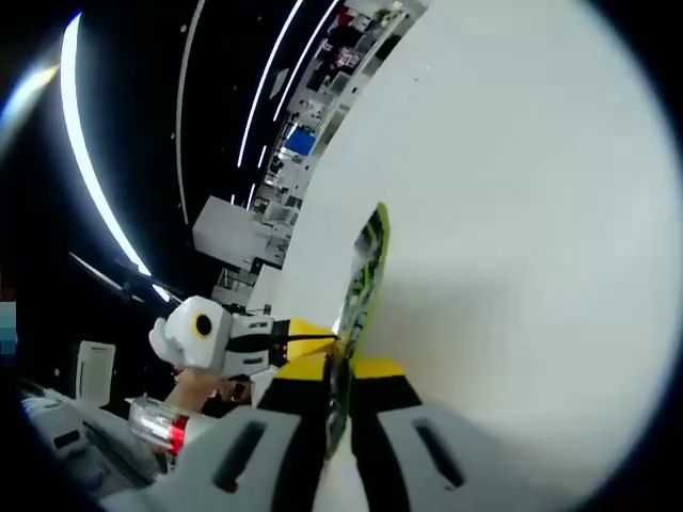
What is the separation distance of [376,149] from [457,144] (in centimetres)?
19.0

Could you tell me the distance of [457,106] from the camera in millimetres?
149

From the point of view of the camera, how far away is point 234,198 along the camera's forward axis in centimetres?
523.4

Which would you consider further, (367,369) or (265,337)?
(265,337)

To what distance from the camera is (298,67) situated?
3.851 meters

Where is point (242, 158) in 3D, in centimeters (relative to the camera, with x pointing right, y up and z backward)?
(-245.7, 243.9, -492.2)

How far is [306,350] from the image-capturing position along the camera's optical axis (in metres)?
0.191

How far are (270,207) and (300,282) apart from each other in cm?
326.4

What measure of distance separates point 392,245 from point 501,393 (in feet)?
0.468

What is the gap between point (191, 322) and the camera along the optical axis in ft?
0.575

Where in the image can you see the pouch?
(362, 277)

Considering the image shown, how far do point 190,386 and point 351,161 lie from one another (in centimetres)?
48.9

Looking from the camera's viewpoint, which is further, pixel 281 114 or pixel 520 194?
pixel 281 114

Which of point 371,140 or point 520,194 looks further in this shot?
point 371,140

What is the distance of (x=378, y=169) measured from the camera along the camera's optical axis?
27.8cm

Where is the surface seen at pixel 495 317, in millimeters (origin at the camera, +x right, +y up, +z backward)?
(70, -28, -80)

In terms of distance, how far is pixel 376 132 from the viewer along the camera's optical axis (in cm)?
34.7

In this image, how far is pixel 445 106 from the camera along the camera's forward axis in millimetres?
167
